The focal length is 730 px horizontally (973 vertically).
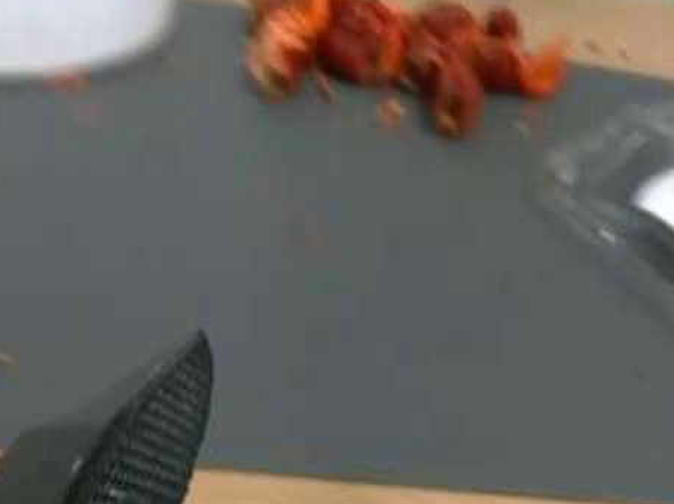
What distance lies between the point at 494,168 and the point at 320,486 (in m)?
0.23

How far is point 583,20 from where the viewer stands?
2.230ft

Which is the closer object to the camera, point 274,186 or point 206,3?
point 274,186

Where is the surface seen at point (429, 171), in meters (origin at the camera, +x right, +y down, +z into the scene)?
(0.054, -0.034, 0.412)

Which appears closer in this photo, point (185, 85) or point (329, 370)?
point (329, 370)

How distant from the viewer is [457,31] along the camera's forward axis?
530mm

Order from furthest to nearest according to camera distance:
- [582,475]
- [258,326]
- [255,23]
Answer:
[255,23]
[258,326]
[582,475]

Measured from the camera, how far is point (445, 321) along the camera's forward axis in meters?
0.31

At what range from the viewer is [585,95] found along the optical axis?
1.735 ft

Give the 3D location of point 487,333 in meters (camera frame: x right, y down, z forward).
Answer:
(0.066, 0.027, 0.308)

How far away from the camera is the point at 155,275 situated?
0.32 m

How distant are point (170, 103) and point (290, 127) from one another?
7.0 cm

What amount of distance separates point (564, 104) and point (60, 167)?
0.33 meters

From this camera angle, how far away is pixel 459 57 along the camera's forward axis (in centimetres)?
46.0

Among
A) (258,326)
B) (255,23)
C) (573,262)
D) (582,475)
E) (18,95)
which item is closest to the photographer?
(582,475)

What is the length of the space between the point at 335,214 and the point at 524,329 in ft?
0.35

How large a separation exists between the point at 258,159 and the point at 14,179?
4.52 inches

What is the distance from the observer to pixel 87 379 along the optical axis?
0.27 metres

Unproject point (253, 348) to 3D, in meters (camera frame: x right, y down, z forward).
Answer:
(-0.031, 0.029, 0.291)

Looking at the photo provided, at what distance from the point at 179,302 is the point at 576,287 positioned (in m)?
0.18

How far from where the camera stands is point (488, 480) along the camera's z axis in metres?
0.25

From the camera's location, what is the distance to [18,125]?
40.1 centimetres

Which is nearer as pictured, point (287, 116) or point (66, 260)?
point (66, 260)
